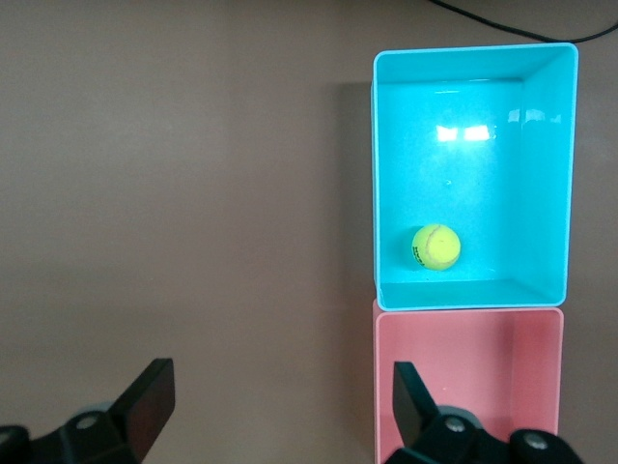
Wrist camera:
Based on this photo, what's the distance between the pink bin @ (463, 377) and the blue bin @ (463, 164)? My estimate is 33.6 cm.
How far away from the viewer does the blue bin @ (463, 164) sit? 55.8 cm, roughly.
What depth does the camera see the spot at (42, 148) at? 56.9 cm from the camera.
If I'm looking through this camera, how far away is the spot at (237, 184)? It's about 56.8 cm away.
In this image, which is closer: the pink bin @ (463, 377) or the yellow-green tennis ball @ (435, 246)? The yellow-green tennis ball is the nearer one.
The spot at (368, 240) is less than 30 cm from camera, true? no
